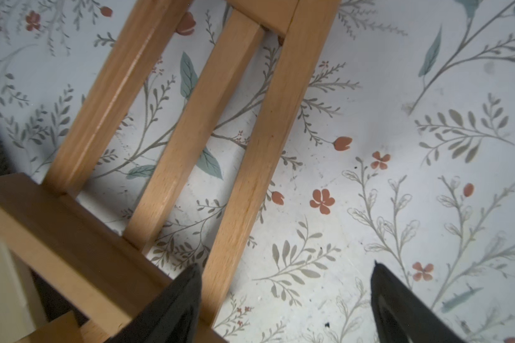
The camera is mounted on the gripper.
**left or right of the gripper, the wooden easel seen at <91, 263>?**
left

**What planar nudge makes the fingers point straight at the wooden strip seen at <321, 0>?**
right: 0.6 inches, up: 4.2 inches

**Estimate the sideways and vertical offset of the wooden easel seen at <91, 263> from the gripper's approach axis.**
left: 4.8 inches, down: 1.0 inches

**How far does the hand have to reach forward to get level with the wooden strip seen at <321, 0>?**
~2.8 inches

